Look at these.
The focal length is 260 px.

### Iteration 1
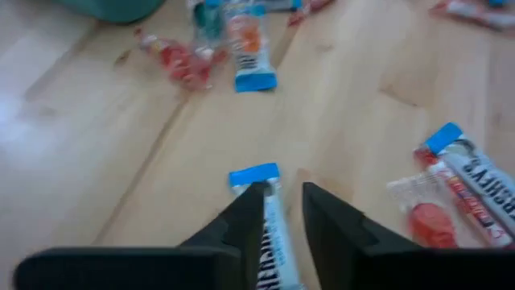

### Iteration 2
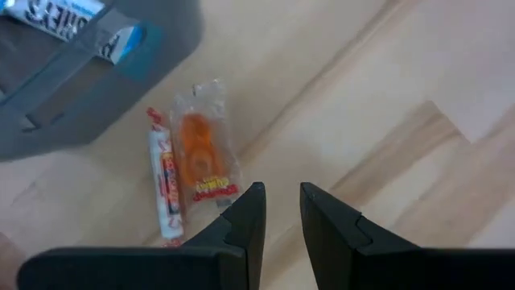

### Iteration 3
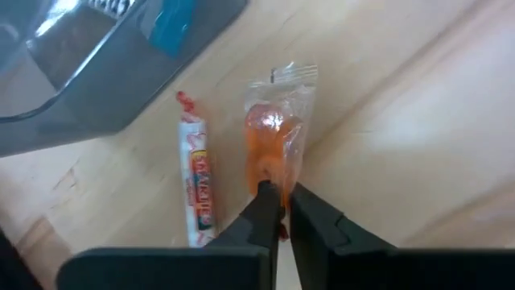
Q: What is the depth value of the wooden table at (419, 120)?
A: 4.0 inches.
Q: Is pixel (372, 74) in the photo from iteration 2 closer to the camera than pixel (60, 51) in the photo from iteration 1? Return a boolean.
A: True
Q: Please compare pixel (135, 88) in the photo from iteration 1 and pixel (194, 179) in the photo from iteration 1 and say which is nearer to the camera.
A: Pixel (194, 179) in the photo from iteration 1.
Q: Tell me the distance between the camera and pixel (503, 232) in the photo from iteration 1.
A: 6.6 inches.
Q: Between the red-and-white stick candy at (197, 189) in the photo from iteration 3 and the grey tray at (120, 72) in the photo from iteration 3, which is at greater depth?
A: The red-and-white stick candy.
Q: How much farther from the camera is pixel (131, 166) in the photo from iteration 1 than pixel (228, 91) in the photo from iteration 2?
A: 1.0 inches.
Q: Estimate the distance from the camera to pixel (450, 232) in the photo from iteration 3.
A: 4.0 inches.
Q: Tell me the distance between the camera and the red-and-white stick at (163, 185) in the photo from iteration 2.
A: 5.9 inches.
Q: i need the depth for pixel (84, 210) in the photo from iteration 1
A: 6.6 inches.
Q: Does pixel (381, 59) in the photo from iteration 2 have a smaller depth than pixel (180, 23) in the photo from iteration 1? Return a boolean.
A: True
